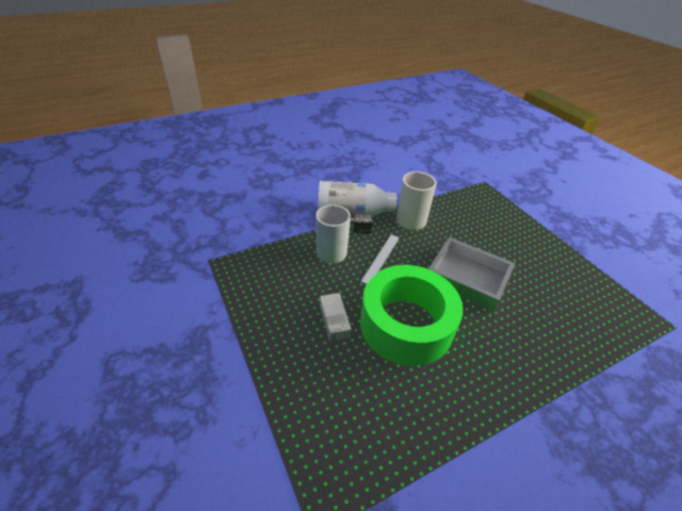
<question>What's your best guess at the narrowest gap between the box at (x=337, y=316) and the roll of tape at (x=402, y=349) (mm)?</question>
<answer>16mm</answer>
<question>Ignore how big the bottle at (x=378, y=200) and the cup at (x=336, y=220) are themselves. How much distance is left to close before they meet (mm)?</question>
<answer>48mm</answer>
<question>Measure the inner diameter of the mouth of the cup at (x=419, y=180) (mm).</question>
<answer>45mm</answer>
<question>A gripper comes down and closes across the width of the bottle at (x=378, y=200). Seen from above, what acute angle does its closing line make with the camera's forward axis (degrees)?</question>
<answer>2 deg</answer>
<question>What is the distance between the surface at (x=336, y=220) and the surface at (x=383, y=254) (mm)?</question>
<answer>84mm</answer>
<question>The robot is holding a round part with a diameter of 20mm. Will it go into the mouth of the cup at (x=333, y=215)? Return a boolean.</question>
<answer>true</answer>
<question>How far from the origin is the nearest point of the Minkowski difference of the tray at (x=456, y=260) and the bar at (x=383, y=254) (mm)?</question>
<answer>64mm</answer>
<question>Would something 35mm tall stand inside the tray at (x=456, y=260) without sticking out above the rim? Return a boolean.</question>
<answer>false</answer>
